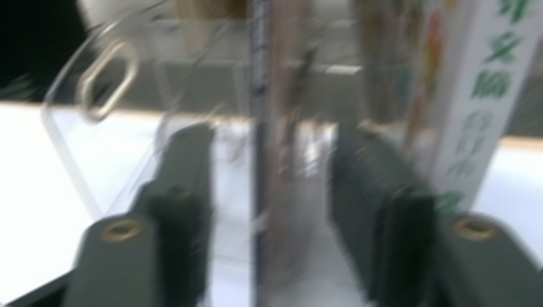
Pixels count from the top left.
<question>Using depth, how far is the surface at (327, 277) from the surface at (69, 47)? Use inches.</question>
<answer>59.2 inches</answer>
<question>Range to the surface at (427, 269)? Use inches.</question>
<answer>3.0 inches</answer>
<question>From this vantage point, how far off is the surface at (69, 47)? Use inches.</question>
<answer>59.6 inches</answer>
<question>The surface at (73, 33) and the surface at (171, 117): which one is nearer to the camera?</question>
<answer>the surface at (171, 117)</answer>
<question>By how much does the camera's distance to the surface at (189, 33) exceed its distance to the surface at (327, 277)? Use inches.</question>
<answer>1.9 inches</answer>
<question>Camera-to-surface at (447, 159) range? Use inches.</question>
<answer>5.7 inches</answer>
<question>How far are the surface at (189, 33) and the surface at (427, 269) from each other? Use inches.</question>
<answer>12.9 inches</answer>
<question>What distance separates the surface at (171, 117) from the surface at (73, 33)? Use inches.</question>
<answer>56.2 inches</answer>
